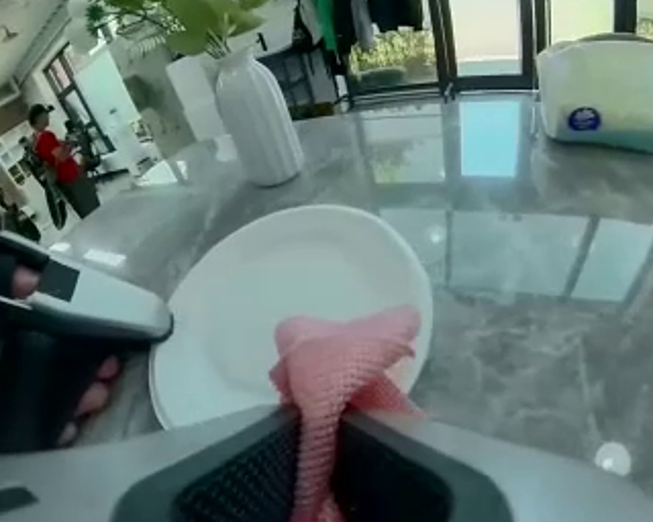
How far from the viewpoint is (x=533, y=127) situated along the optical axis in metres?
0.256

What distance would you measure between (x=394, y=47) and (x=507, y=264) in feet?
10.211

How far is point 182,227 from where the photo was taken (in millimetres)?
280

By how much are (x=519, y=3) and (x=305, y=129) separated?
2.887 metres

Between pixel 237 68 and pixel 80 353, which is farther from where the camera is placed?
pixel 237 68

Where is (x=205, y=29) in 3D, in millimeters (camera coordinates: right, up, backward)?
(-100, 192, -207)

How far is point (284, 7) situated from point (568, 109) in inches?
116.47

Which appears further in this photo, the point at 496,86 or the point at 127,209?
the point at 496,86

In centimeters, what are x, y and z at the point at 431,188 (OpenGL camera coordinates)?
(7.9, 5.4, -22.1)

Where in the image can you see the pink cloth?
[339, 374]

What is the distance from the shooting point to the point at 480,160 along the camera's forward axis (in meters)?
0.235

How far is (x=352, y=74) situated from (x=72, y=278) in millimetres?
3261

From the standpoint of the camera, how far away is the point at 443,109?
343 mm

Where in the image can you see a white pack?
(615,92)

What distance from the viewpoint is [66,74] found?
324.7 centimetres

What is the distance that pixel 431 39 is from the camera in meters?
2.309

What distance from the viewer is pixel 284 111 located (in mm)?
259

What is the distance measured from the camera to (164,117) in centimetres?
296.0
